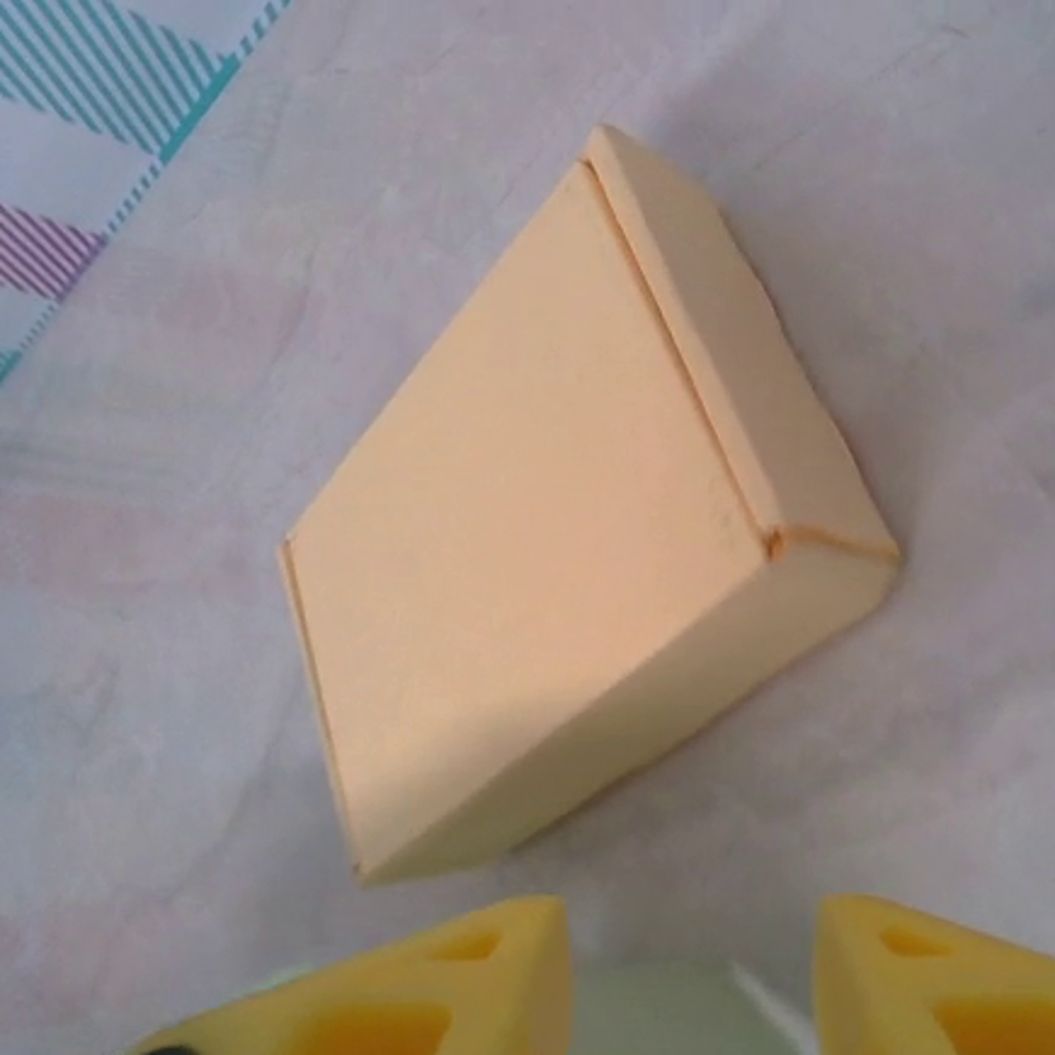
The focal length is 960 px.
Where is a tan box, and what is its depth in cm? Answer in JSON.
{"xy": [600, 520], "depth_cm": 18.3}
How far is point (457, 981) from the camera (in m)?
0.073
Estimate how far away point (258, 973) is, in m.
0.356
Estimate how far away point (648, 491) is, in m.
0.175
